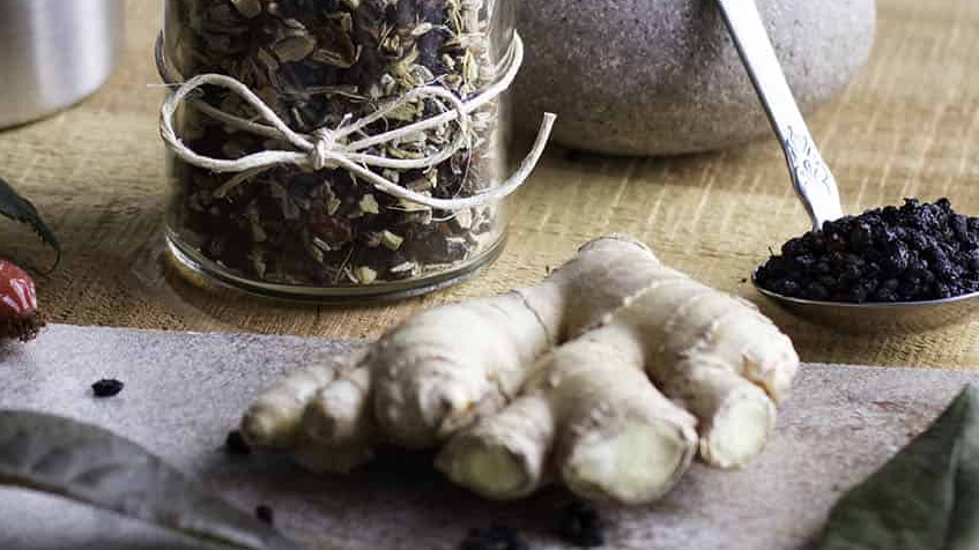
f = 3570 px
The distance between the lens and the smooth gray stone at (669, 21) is 758 millimeters.
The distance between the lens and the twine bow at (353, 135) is 687 millimeters.
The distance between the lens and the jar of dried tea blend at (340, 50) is 687 millimeters.
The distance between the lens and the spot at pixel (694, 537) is 637 millimeters.
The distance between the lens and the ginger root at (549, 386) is 644 millimeters.
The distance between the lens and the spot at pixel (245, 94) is 681 millimeters.
